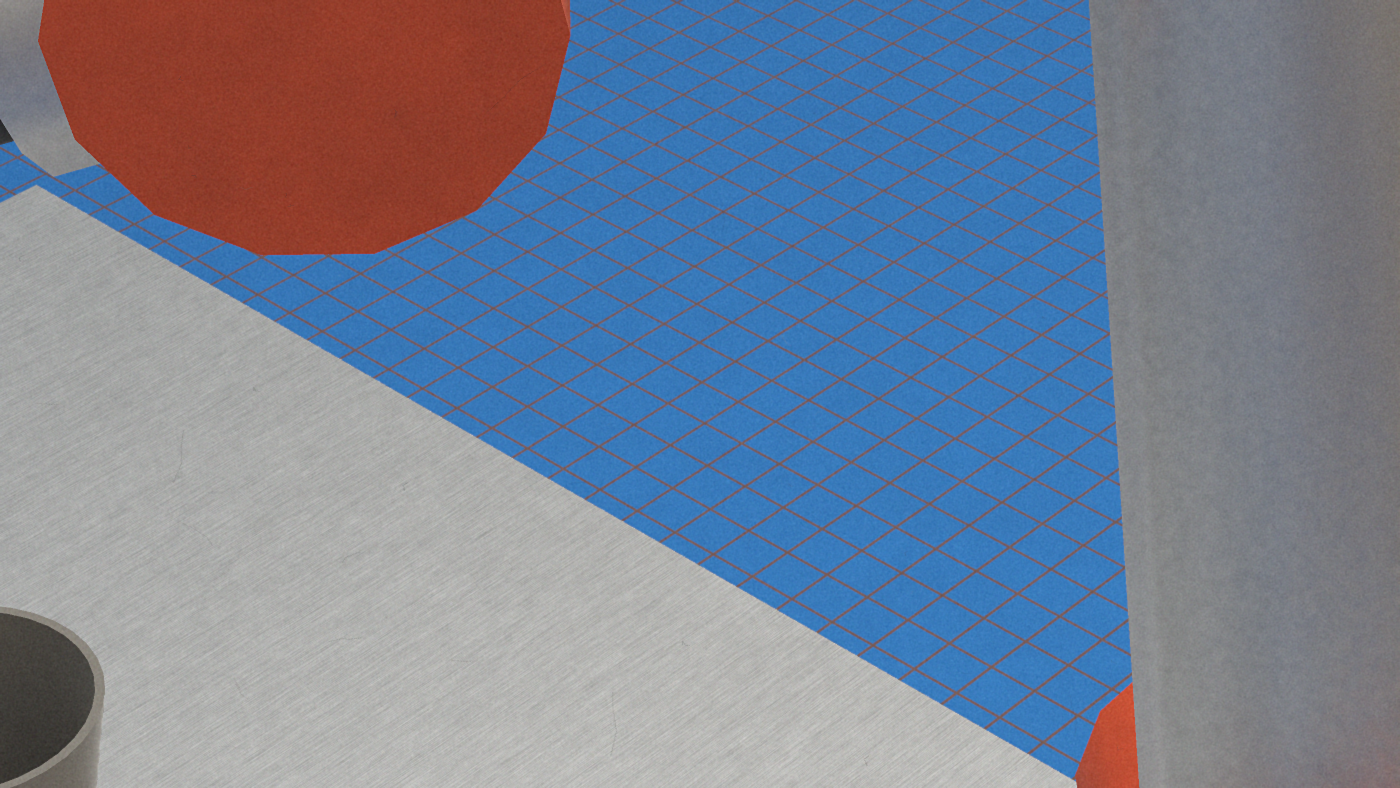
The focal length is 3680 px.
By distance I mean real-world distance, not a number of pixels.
Between pixel x=649, y=621 and pixel x=5, y=754, the distance is 23 centimeters.
Between pixel x=649, y=621 and pixel x=1386, y=75, the object deeper in the scene is pixel x=649, y=621.
As for pixel x=36, y=765 and pixel x=947, y=399, the farther away is pixel x=947, y=399.
The 3D distance between pixel x=947, y=399 and pixel x=1386, y=75 comes to 219 centimeters.
In the depth comparison of pixel x=1105, y=337 and pixel x=5, y=754, the closer one is pixel x=5, y=754.
